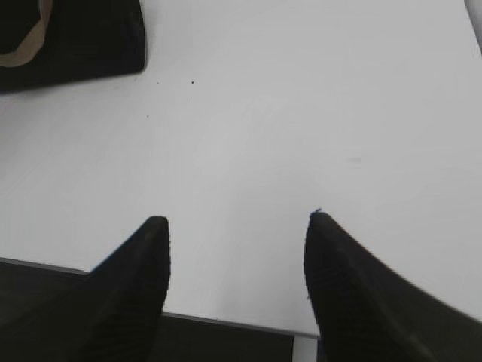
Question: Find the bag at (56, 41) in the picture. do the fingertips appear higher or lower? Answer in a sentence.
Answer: In the picture, the fingertips appear lower than the bag at (56, 41).

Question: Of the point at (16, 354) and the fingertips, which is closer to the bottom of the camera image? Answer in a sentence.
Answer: The point at (16, 354) is closer to the bottom edge than the fingertips.

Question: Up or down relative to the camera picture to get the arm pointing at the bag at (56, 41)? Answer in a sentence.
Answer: In my own camera frame, to point at the bag at (56, 41) I have to go up.

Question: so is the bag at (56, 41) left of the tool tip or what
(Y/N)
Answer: Y.

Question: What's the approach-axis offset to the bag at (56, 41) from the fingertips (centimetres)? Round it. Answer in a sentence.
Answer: In the pointing direction, the distance still to close between the jaws and the bag at (56, 41) is 31 centimetres.

